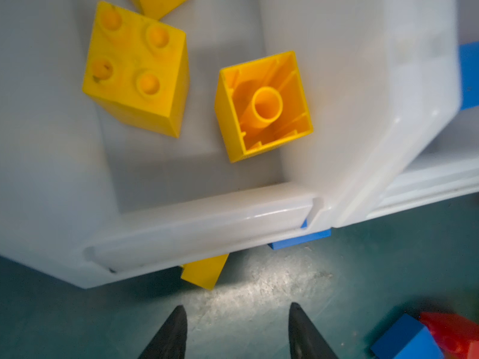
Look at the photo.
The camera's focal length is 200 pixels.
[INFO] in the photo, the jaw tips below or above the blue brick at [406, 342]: above
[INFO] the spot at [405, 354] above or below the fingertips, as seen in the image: below
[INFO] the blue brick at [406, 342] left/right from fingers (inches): 5 to the right
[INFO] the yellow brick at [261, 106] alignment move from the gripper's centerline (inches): 0 to the right, 3 up
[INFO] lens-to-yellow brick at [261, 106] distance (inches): 4
